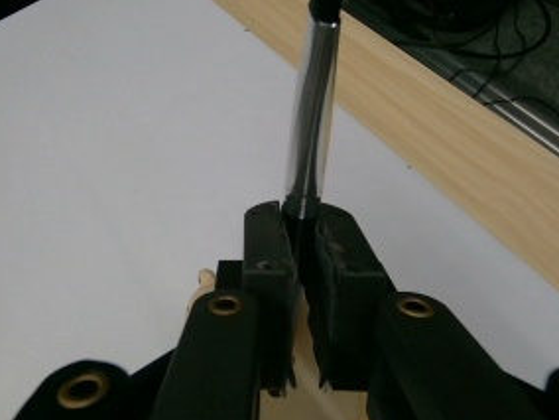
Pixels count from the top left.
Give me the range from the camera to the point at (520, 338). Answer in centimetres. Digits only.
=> 24.9
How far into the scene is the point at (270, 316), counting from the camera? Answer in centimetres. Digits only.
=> 8.0
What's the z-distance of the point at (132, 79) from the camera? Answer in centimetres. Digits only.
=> 37.7
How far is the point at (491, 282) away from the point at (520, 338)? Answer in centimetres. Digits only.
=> 3.4
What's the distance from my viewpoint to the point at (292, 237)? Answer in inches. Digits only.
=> 4.1
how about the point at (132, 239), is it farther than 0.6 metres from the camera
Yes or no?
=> no
